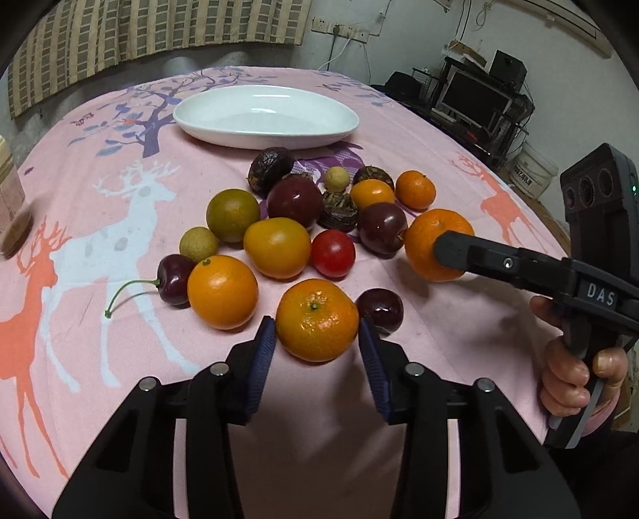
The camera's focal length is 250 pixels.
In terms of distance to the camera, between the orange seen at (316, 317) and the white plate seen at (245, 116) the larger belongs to the white plate.
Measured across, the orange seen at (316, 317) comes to 4 centimeters.
